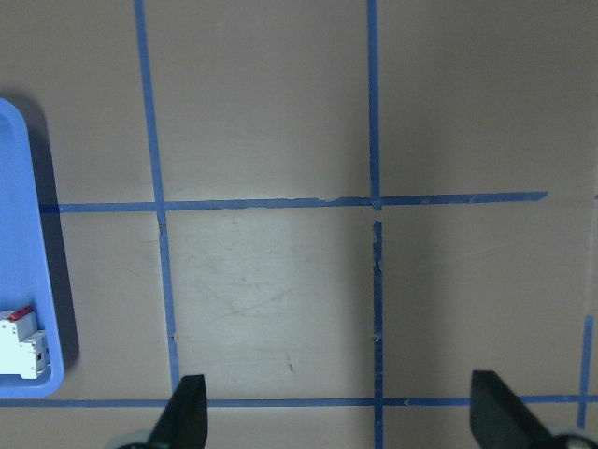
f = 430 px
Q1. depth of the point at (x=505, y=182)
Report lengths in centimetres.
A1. 47.8 cm.

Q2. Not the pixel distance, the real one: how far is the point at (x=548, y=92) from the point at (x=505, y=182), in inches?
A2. 4.1 in.

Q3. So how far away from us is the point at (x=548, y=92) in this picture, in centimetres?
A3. 46.1 cm.

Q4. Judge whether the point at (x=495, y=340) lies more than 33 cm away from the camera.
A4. Yep.

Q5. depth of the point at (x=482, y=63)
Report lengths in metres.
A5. 0.458 m.

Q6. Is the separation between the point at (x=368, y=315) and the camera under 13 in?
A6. Nope.

